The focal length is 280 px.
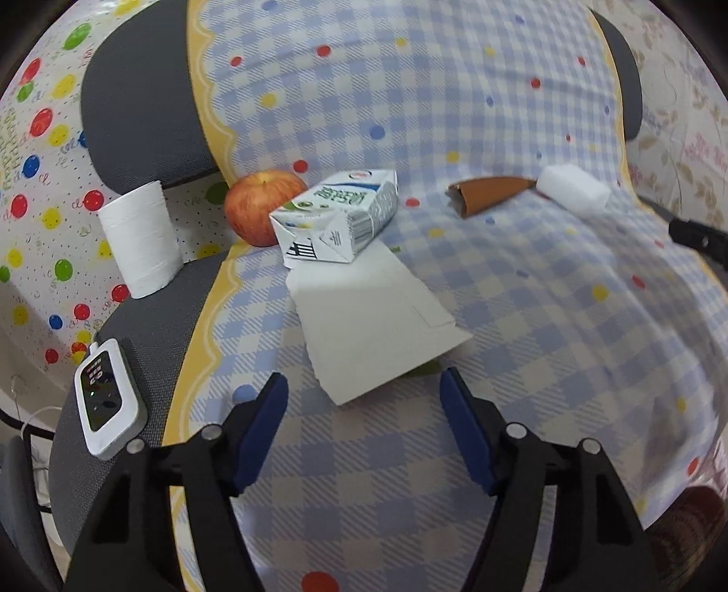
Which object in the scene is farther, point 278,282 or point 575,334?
point 278,282

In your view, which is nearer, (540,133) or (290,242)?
(290,242)

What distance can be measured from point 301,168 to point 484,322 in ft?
0.746

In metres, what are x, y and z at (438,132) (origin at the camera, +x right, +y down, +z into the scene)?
(0.077, -0.178, 0.238)

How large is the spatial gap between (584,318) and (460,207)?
157 millimetres

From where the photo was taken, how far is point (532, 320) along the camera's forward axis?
129 millimetres

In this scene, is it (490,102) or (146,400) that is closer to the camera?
(146,400)

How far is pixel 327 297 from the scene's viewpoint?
0.585 feet

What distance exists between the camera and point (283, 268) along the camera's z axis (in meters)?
0.216

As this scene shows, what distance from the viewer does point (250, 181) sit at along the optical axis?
0.222 meters

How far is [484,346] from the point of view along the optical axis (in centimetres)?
12.9

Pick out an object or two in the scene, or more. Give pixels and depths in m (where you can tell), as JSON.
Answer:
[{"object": "checked cloth", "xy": [523, 296], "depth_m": 0.141}, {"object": "milk carton", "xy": [336, 213], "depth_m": 0.174}, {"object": "white remote", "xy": [106, 401]}, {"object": "paper roll", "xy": [138, 237], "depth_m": 0.191}, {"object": "grey chair", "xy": [136, 105]}, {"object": "white foam block", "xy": [575, 186], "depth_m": 0.200}]

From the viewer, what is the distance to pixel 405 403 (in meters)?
0.120

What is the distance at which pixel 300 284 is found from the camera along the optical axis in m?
0.196

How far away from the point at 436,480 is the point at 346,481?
1.45 inches

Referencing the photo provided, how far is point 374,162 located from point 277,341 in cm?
19.7

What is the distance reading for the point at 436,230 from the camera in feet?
0.677

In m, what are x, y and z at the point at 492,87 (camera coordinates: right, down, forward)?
(0.139, -0.235, 0.206)
